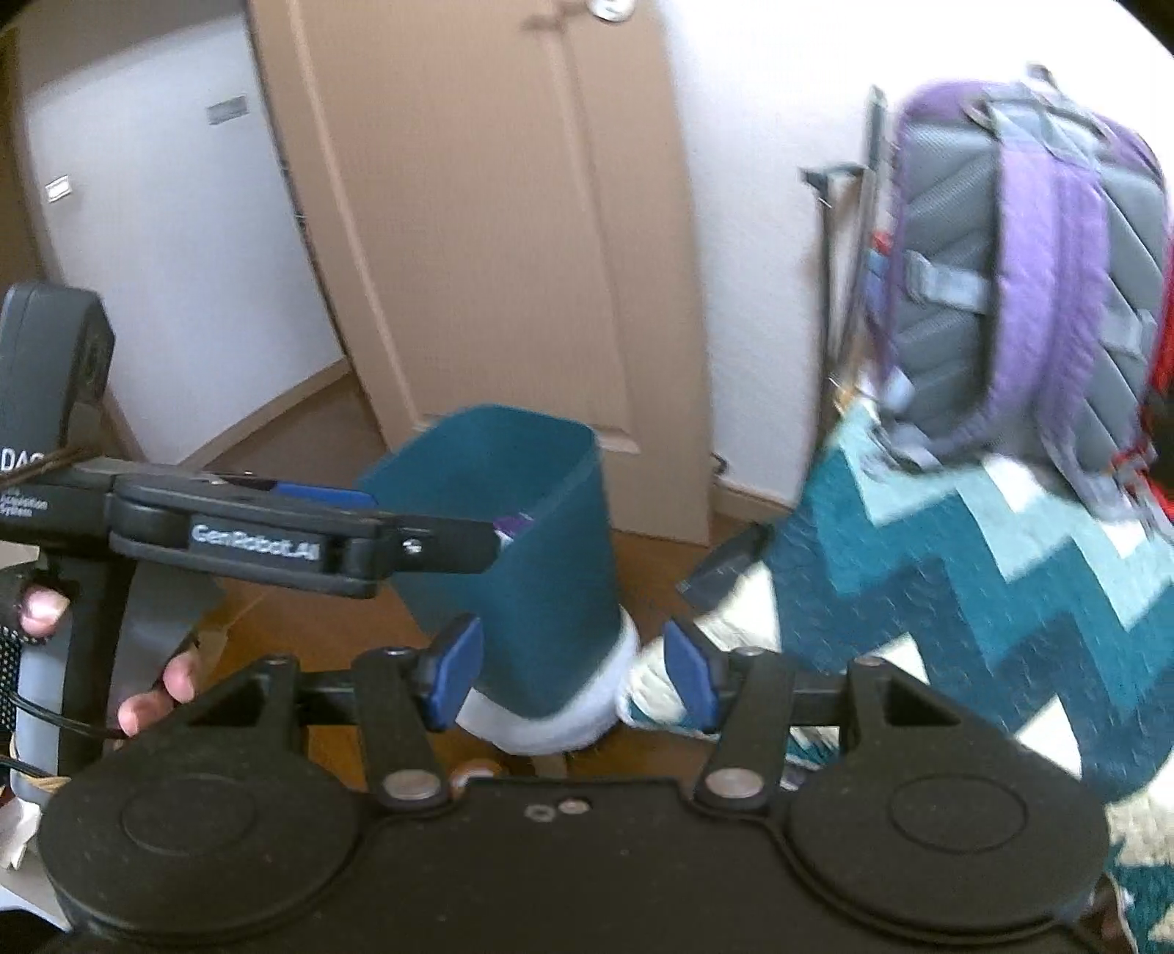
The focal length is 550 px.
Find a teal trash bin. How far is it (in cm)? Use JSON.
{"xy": [527, 472], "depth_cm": 68.1}
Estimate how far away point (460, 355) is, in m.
1.03
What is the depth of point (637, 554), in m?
1.08
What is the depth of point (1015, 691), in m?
0.30
